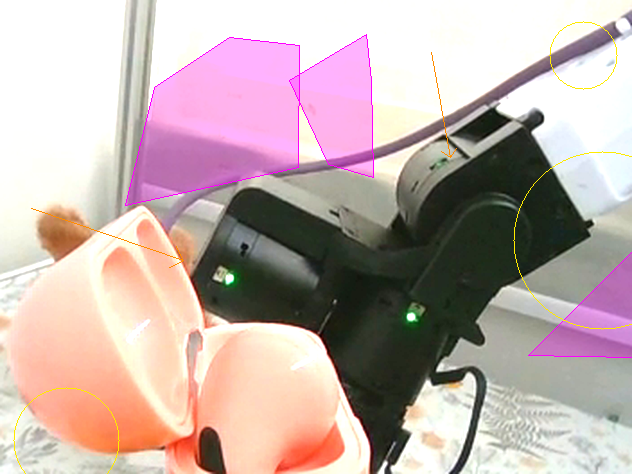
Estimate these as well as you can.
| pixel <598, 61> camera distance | 305 mm |
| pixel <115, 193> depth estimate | 960 mm |
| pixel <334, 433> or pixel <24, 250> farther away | pixel <24, 250> |
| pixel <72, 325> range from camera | 63 mm |
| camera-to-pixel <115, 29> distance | 913 mm |
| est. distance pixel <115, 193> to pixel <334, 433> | 933 mm |
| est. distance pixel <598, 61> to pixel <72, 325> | 290 mm |
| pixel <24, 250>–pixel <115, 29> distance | 311 mm |
